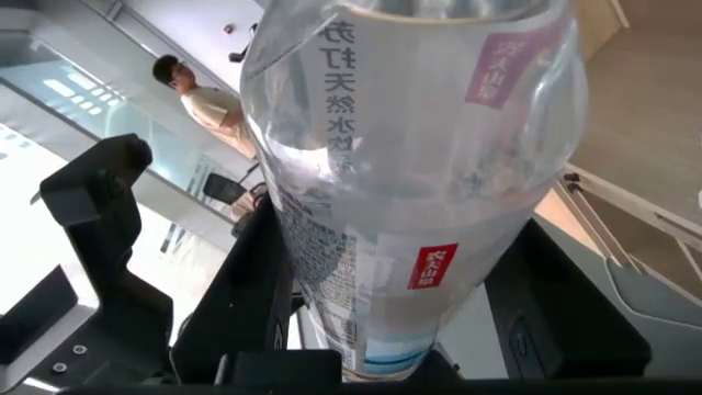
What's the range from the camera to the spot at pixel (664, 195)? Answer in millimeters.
Close to 543 mm.
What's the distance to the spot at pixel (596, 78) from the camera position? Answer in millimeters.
Somewhere near 772 mm.
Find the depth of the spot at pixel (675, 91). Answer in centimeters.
I'd say 63 cm.
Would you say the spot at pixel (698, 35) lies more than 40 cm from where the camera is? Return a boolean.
True
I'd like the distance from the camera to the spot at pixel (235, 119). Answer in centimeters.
That's 231 cm.
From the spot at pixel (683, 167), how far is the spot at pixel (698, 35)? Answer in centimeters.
30 cm or so.
